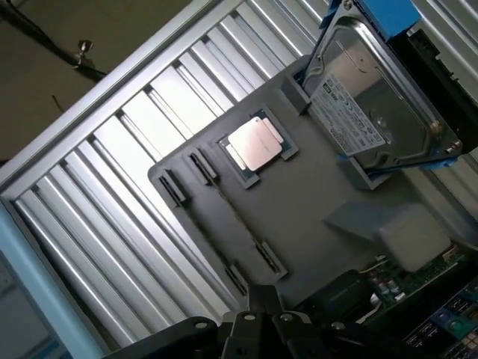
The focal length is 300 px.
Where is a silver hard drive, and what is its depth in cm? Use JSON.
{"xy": [379, 120], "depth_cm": 18.5}
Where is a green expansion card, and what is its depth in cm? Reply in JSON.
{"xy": [396, 284], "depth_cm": 22.1}
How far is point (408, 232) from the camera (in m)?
0.153
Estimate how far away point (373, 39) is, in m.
0.147
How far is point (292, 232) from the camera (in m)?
0.292
